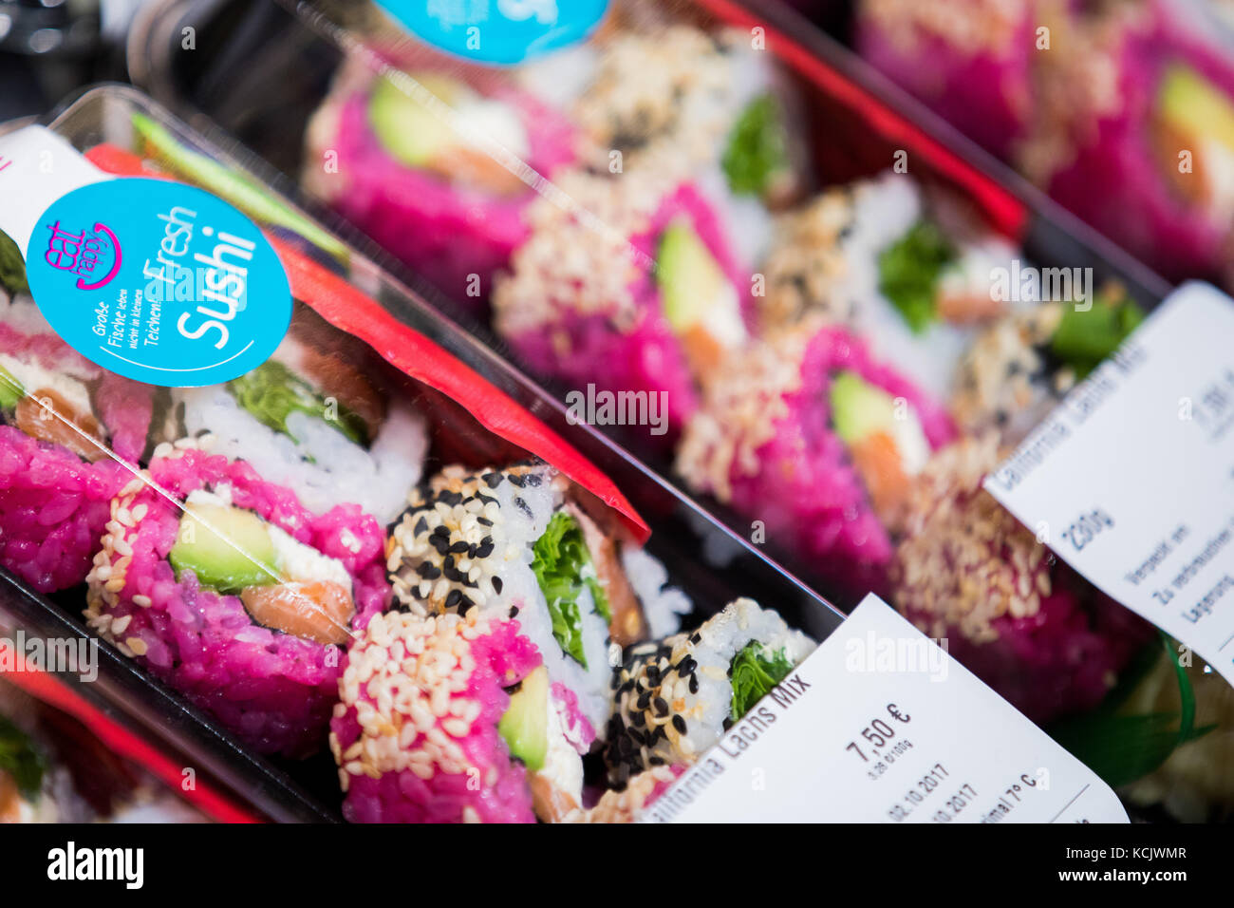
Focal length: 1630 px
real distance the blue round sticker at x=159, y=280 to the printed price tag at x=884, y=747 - 13.1 cm
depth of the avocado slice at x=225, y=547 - 24.3 cm
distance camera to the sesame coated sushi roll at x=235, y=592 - 24.4 cm
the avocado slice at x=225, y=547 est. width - 1.7 cm
